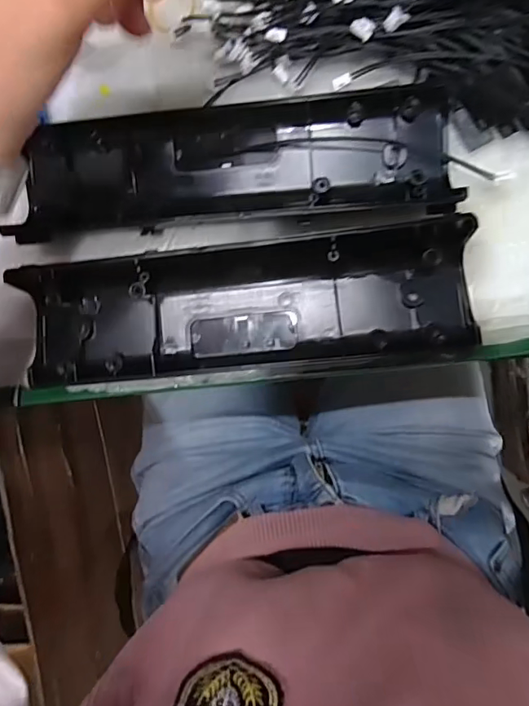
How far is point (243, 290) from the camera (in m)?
0.265
